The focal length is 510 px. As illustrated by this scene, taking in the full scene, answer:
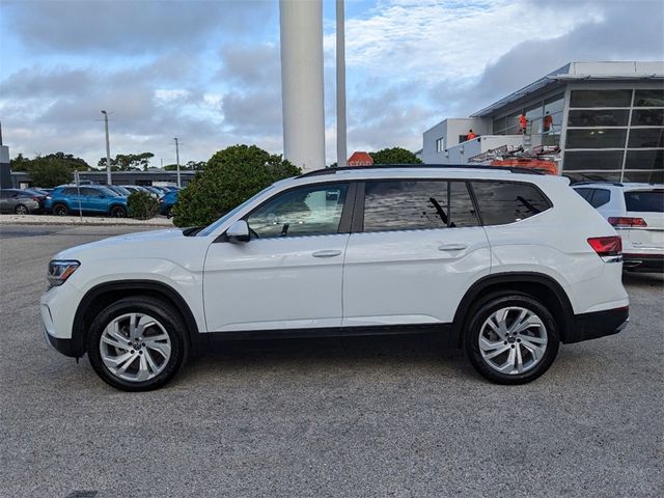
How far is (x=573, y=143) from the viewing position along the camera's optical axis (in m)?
25.1

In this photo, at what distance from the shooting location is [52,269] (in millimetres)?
4254

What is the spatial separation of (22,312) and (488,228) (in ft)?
20.4

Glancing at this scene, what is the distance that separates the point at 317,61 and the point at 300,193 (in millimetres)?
12729

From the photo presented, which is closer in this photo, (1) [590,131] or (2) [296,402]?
(2) [296,402]

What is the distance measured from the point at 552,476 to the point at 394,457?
0.92 m

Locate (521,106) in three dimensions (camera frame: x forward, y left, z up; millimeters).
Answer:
(31031, -11460, 8634)

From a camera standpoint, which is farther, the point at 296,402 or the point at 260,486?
the point at 296,402

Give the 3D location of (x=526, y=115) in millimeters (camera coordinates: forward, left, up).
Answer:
(30328, -11507, 7886)

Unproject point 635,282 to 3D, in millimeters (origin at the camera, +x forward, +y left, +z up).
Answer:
(8844, -5234, -582)

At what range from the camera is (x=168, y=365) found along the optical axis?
4191 mm

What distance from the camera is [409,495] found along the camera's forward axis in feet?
9.28

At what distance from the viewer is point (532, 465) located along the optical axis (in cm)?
312

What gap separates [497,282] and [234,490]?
8.42 ft

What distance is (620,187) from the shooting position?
822cm

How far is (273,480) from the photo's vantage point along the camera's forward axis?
2.98 metres

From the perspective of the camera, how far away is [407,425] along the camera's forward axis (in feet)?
11.9

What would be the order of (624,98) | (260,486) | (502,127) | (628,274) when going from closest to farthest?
(260,486)
(628,274)
(624,98)
(502,127)

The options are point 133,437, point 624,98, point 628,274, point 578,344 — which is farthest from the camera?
point 624,98

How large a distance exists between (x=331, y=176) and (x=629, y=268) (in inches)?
229

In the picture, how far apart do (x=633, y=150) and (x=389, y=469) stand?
26861 millimetres

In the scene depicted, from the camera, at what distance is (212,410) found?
3.90m

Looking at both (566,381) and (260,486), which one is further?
(566,381)
